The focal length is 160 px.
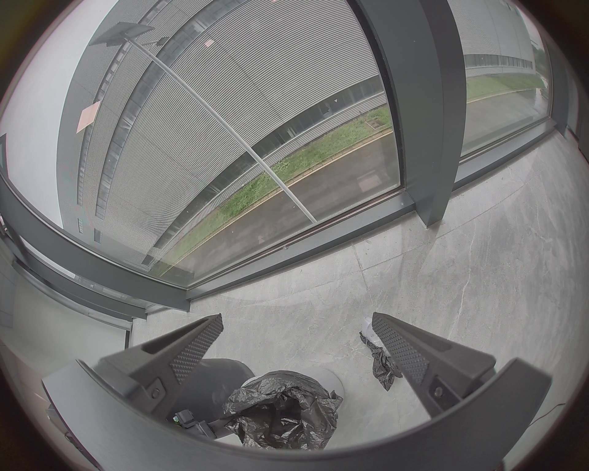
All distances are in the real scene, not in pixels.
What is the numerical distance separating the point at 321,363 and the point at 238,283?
22.02 inches

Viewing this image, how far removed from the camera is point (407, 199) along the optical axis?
448 millimetres

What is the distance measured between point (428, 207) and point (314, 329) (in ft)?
1.73

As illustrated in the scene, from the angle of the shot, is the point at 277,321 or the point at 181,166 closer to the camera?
the point at 181,166

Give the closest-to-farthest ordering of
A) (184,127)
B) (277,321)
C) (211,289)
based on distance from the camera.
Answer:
(184,127) → (277,321) → (211,289)

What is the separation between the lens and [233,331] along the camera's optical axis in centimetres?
69.0

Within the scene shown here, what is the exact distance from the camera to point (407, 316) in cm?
37.1

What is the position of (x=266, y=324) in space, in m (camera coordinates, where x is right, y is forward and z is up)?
(-0.115, 0.610, -0.368)

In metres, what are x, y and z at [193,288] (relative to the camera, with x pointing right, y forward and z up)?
(-0.678, 0.942, -0.347)

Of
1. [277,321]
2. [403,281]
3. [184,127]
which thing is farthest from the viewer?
[277,321]

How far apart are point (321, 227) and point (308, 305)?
296 millimetres

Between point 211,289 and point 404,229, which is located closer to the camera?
point 404,229

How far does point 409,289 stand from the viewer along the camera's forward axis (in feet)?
1.31

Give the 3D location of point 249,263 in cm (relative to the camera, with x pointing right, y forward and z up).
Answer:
(-21.5, 75.9, -13.2)

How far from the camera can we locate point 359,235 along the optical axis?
551mm

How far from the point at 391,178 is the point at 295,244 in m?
0.43

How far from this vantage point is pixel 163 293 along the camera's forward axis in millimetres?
792

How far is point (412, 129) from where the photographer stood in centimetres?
24.7

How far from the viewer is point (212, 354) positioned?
2.301 feet

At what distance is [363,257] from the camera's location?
0.51m

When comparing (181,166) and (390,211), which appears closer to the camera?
(181,166)

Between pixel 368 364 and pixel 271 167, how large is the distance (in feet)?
2.07

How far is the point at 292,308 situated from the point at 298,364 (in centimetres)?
20.8
